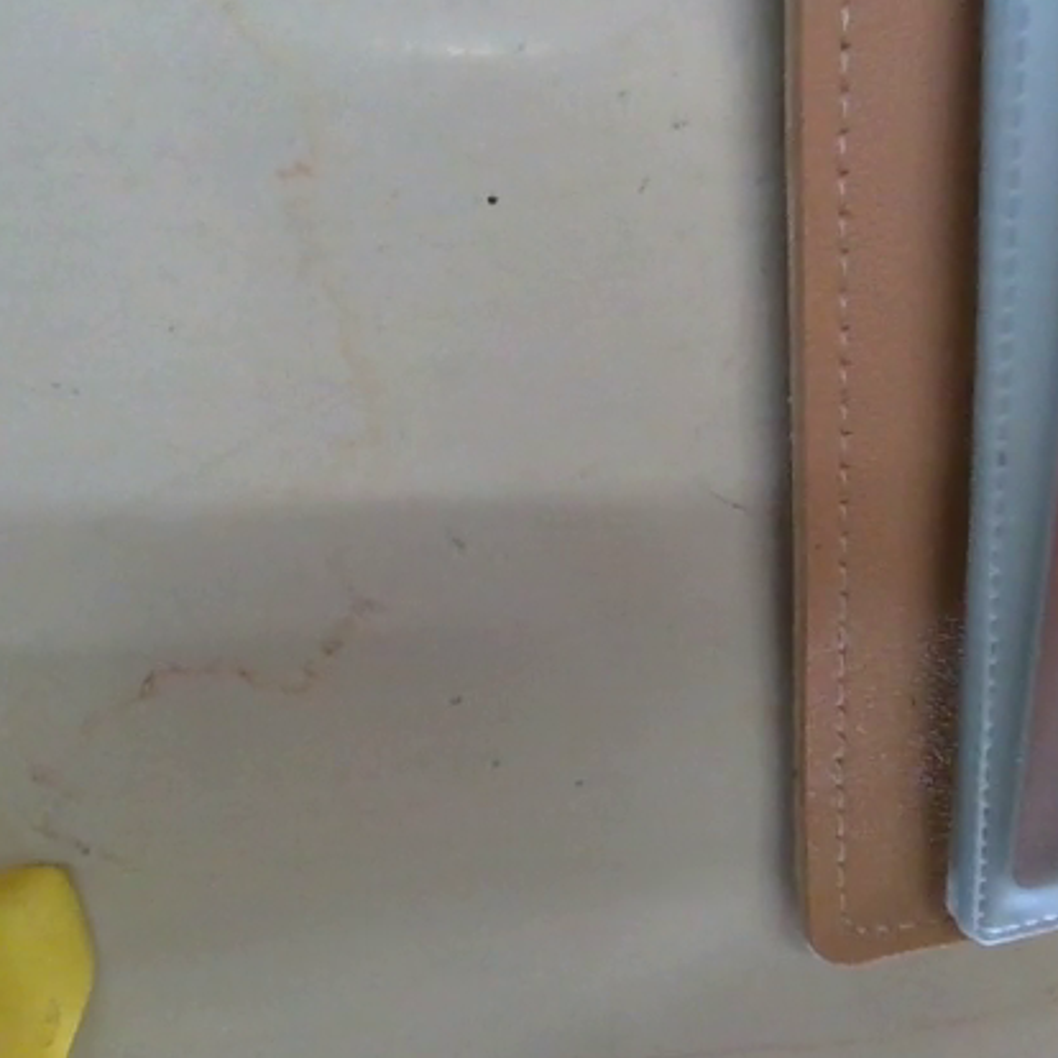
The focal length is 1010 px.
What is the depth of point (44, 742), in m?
0.087
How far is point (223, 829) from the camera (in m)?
0.092
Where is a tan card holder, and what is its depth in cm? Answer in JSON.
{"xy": [880, 3], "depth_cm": 7.4}
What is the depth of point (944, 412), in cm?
8.4
